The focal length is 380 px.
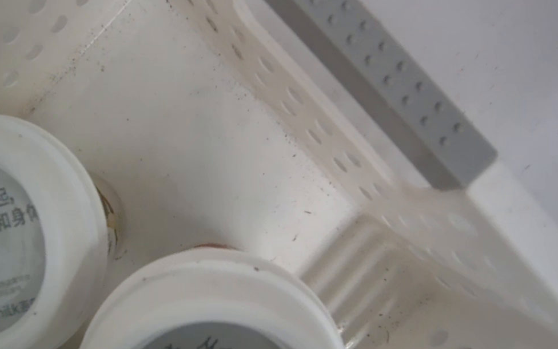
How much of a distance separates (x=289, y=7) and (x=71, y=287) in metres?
0.09

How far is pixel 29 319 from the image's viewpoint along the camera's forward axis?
9.3 centimetres

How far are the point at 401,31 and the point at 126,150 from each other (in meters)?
0.13

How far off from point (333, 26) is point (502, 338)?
4.32 inches

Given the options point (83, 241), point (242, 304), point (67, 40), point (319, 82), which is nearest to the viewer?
point (242, 304)

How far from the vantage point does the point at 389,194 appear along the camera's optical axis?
144 millimetres

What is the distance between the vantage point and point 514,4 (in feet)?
0.64

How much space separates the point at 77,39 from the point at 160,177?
0.221ft

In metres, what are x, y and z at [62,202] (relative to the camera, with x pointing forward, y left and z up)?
(0.098, 0.060, -0.007)

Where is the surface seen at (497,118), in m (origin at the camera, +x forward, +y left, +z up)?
(0.191, -0.093, 0.021)

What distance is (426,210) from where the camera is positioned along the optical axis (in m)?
0.13

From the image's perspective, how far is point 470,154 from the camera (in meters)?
0.10

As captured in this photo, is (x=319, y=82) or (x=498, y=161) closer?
(x=498, y=161)

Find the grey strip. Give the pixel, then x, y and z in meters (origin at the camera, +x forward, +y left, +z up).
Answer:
(363,53), at (0.101, -0.019, 0.027)

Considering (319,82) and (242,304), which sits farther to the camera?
(319,82)

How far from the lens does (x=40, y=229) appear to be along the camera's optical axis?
98 mm

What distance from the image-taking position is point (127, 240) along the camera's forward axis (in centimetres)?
17.0

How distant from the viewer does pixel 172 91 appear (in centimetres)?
17.6
